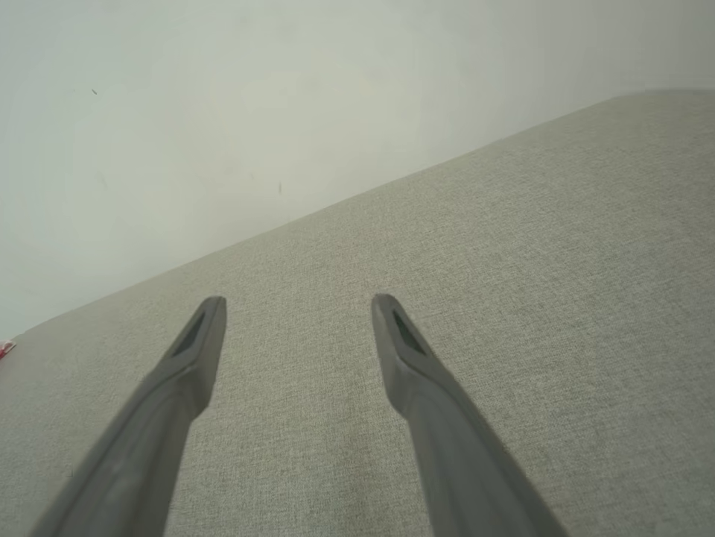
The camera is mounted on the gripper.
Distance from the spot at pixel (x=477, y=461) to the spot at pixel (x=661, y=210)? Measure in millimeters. Roughly 263 millimeters
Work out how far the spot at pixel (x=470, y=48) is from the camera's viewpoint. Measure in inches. Roughly 20.7 inches
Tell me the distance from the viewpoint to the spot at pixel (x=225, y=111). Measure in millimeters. Roughly 538 millimeters
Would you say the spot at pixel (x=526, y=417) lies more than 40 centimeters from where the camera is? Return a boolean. False
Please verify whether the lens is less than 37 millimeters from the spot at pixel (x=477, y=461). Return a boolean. False
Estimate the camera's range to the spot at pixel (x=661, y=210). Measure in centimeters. Roughly 25.1 centimeters
